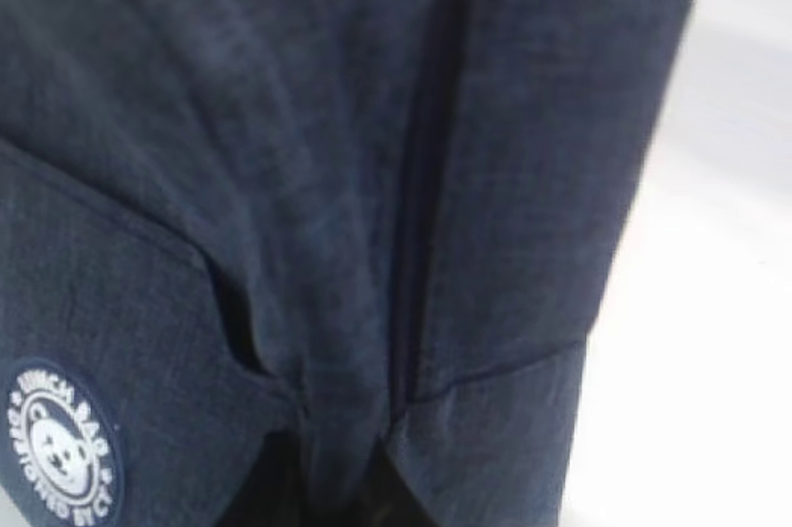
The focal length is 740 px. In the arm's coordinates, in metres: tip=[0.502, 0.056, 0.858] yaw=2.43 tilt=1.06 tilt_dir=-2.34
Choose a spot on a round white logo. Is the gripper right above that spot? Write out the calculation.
Round white logo: pixel (64, 444)
Going straight down, the gripper lands at: (321, 489)
Error right in the image ≈ -0.048 m
Error up in the image ≈ 0.018 m
Image right, in the arm's axes = (cos(yaw), sin(yaw)) = (cos(2.43), sin(2.43)) = (-0.757, 0.653)
Image up, in the arm's axes = (-sin(yaw), cos(yaw)) = (-0.653, -0.757)
Move = error right × image right + error up × image up = -0.048 × (-0.757, 0.653) + 0.018 × (-0.653, -0.757) = (0.025, -0.045) m
Goal = tip + move = (0.502, 0.056) + (0.025, -0.045) = (0.527, 0.011) m
Distance to move = √(0.025² + (-0.045)²) = 0.051 m
Lined up (within 0.02 m)? 0.051 ≥ 0.02, so no
